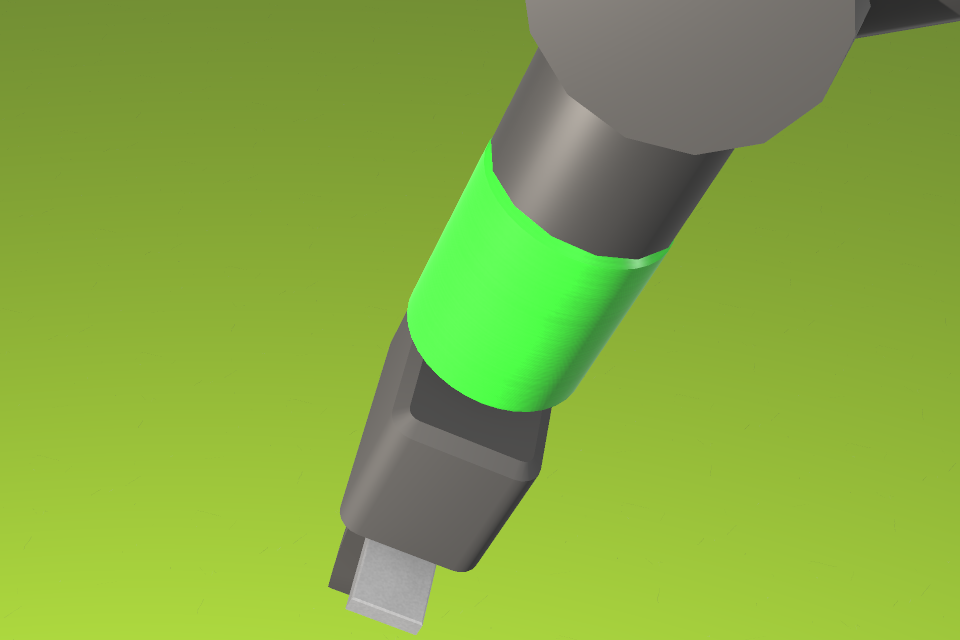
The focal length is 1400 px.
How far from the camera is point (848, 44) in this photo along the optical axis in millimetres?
249

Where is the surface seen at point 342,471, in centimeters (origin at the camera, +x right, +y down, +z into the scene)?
(-16.8, 18.5, 171.9)

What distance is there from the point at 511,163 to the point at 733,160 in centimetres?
211.8

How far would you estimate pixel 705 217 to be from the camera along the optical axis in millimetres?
2226

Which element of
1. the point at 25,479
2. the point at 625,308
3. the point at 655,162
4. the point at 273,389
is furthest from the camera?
the point at 273,389

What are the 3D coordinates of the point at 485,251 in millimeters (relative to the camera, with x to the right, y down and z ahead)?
(1, -16, 325)

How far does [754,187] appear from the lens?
2.307 meters

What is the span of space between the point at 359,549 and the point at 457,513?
0.250ft

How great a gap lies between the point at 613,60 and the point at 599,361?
5.433ft

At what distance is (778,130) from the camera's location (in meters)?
0.264

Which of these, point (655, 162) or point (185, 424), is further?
point (185, 424)

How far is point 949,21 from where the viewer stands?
0.876 feet

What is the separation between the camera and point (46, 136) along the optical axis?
7.685 ft

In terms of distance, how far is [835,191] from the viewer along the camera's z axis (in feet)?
7.570

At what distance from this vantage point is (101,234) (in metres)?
2.114

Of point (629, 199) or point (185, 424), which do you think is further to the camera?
point (185, 424)

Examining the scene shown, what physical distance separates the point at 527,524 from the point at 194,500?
39.6 centimetres

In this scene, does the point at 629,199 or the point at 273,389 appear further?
the point at 273,389

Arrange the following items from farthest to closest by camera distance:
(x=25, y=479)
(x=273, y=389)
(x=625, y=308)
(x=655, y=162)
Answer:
(x=273, y=389)
(x=25, y=479)
(x=625, y=308)
(x=655, y=162)

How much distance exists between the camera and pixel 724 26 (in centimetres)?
25.7

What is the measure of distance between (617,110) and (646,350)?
5.511 feet

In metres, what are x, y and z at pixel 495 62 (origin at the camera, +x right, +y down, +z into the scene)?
(0.029, -0.483, 2.634)

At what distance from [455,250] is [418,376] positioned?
0.036 meters
